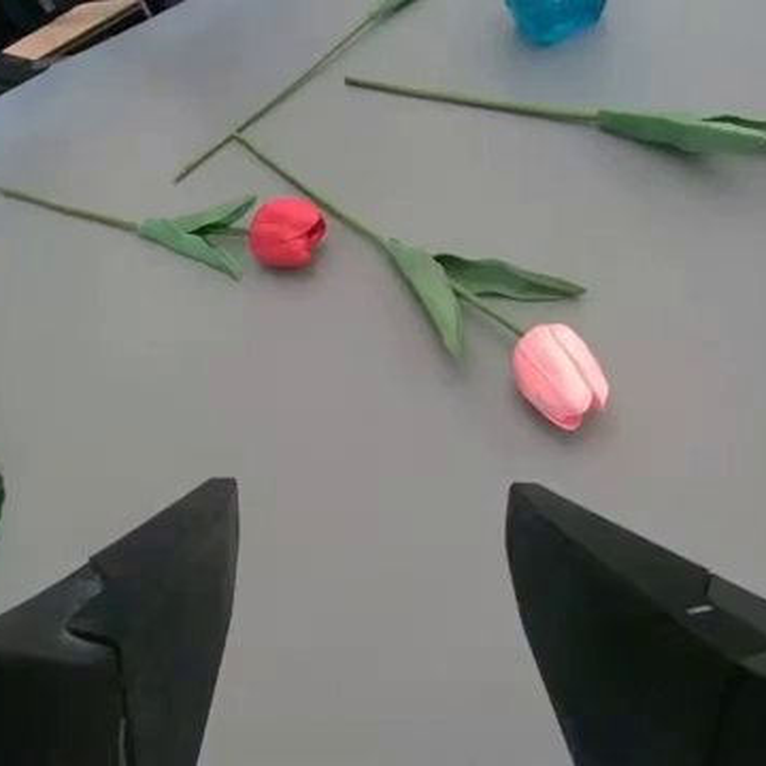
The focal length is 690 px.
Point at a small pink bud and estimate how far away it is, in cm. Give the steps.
Pixel: (558, 375)
Endpoints: (526, 332), (585, 411)
Span in pixels = sqrt((585 - 526)^2 + (411 - 332)^2) = 99 px
True span ≈ 4.2 cm
Distance = focal length * true span / span in pixels = 690 * 4.2 / 99 = 29.3 cm
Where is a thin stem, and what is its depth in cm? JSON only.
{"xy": [469, 296], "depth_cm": 34.2}
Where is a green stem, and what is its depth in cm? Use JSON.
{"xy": [105, 220], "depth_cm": 49.0}
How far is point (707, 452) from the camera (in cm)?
27.2
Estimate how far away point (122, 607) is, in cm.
6.4
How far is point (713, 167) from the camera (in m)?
0.34
